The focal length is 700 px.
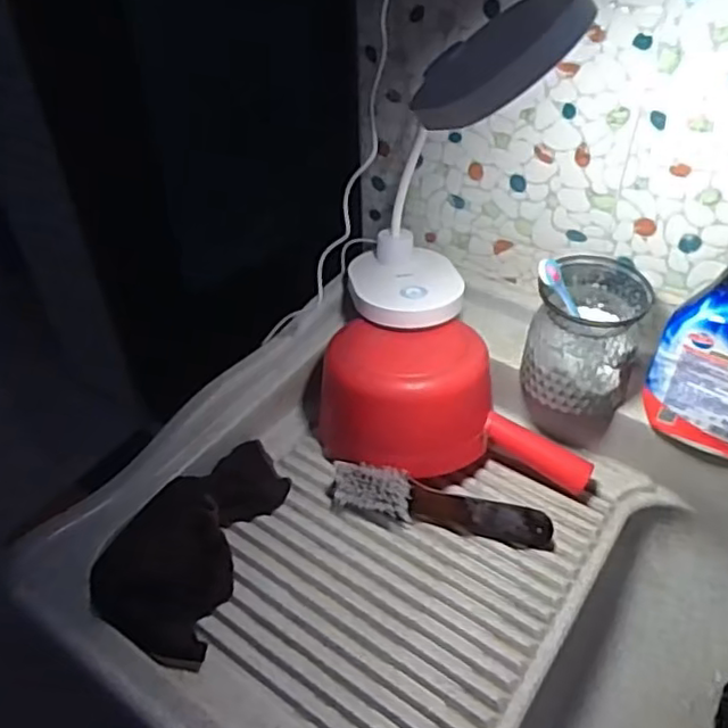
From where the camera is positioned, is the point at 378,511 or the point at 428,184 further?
the point at 428,184

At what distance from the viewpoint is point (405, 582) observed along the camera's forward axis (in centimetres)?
61.3

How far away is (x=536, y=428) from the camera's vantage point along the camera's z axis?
0.77m

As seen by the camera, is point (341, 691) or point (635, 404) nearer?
point (341, 691)

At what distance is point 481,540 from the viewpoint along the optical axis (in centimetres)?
65.4

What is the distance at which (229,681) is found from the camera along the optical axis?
1.754ft

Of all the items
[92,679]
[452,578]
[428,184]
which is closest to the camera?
[92,679]

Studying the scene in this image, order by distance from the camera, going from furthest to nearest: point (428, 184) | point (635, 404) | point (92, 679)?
1. point (428, 184)
2. point (635, 404)
3. point (92, 679)

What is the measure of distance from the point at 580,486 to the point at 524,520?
80 mm

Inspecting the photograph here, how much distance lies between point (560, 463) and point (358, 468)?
200mm

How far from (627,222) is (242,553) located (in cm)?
47.4

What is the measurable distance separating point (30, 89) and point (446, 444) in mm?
934

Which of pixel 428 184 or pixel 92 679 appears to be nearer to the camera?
pixel 92 679

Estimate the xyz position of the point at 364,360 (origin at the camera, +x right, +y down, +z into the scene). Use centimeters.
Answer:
(0.0, -0.4, 68.0)

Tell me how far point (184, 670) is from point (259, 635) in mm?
64

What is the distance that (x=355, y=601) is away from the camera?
60.2cm

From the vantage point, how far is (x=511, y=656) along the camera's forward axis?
569 millimetres

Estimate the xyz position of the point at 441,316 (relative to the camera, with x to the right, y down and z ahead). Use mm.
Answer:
(81, -49, 732)

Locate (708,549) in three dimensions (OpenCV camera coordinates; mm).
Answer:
(353, 191, 732)

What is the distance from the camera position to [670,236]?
25.85 inches

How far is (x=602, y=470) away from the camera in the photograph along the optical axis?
0.73 metres

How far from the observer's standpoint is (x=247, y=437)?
71.8 centimetres

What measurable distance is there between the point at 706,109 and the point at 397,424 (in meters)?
0.37
